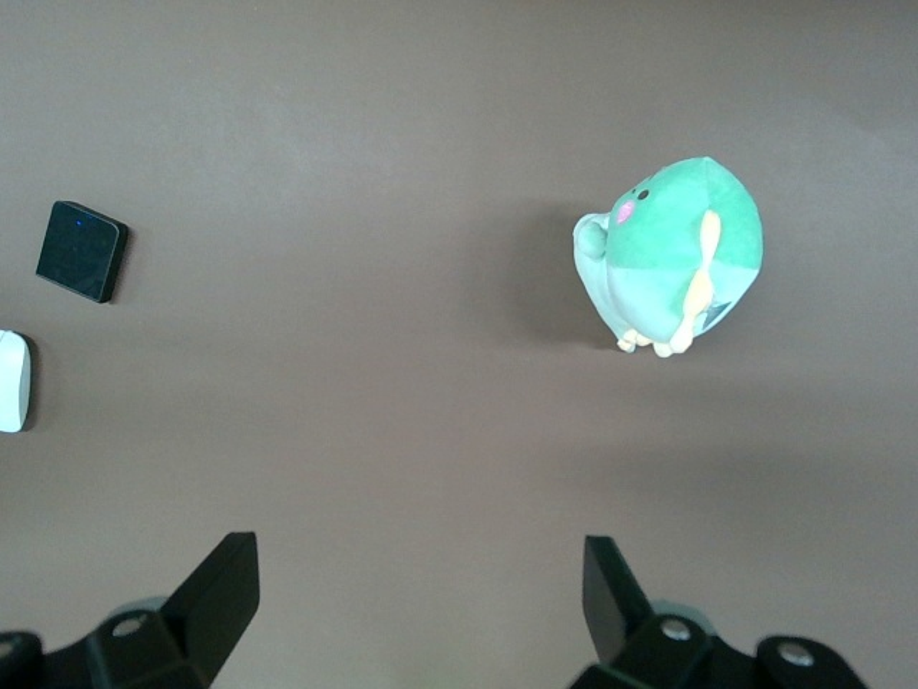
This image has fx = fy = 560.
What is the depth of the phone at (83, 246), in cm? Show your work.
Physical size ≈ 8.6 cm
Edge pixels: (70, 291), (94, 211)
Size in pixels = √((94 - 70)² + (291 - 211)²) = 84 px
Distance from the camera = focal length · physical size / size in pixels = 560 · 8.6 / 84 = 57.3 cm
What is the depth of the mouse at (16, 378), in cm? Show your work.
Physical size ≈ 10.8 cm
Edge pixels: (16, 332), (16, 432)
Size in pixels = 432 - 332 = 100 px
Distance from the camera = focal length · physical size / size in pixels = 560 · 10.8 / 100 = 60.5 cm
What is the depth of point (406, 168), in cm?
53.3
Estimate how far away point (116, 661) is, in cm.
9.7
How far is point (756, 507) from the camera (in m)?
0.559
